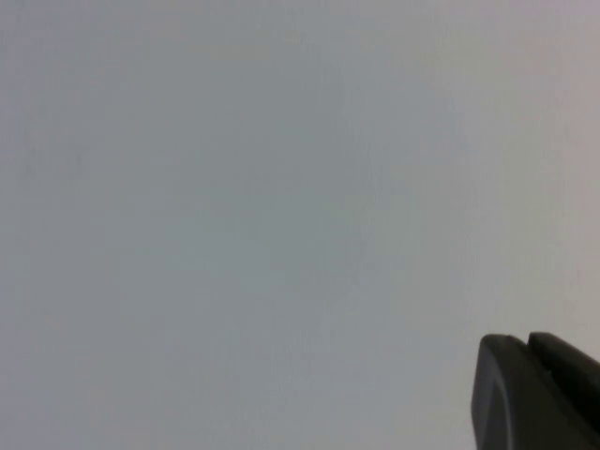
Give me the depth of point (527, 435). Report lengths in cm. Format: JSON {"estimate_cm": 7.5}
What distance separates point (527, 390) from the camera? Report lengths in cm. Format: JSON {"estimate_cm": 8.7}
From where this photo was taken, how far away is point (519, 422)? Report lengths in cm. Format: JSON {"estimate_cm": 7.9}
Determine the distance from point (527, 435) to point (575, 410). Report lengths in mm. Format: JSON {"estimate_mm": 14}
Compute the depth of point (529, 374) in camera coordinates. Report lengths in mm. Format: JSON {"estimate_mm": 92}
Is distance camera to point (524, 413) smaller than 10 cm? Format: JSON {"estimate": true}
